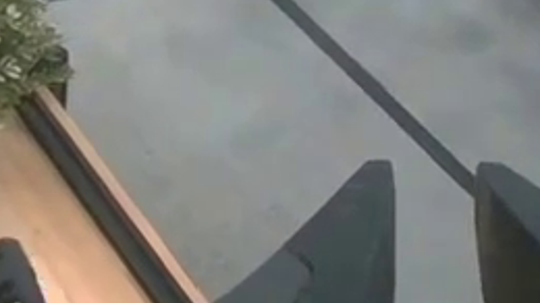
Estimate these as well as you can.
The scene depth at the surface at x=1, y=104 is 0.50 m.
Straight-line distance, the surface at x=79, y=65 to the surface at x=441, y=75: 1.16 m.
Relative to the camera, the surface at x=98, y=81 sits at a depth of 1.88 m.
From where the picture was taken, the surface at x=441, y=75 is about 2.26 m away.
The photo places the surface at x=302, y=61 at a depth of 2.13 m.
Between the surface at x=449, y=1 and the surface at x=173, y=212, the more distant from the lens is the surface at x=449, y=1.
The camera sees the surface at x=79, y=65 at a depth of 1.90 m.
